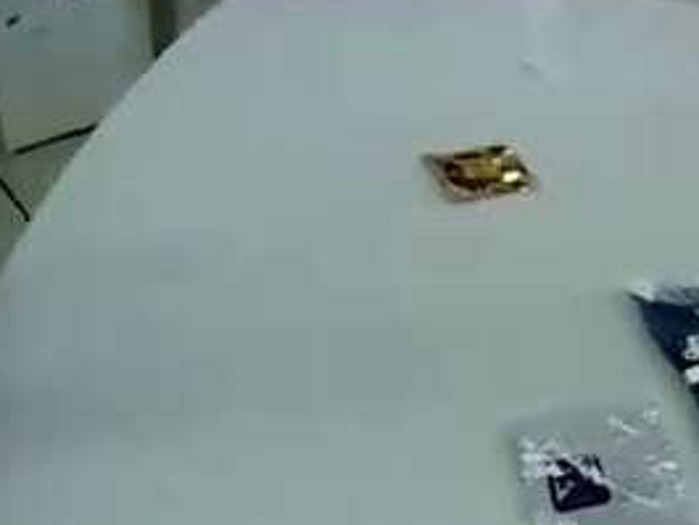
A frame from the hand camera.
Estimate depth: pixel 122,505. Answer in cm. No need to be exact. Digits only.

21

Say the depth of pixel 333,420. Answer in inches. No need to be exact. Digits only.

9

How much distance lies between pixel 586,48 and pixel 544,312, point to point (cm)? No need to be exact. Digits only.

47

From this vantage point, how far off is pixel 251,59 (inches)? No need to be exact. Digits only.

24

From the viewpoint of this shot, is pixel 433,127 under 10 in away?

No.

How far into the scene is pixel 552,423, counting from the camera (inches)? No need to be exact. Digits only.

8

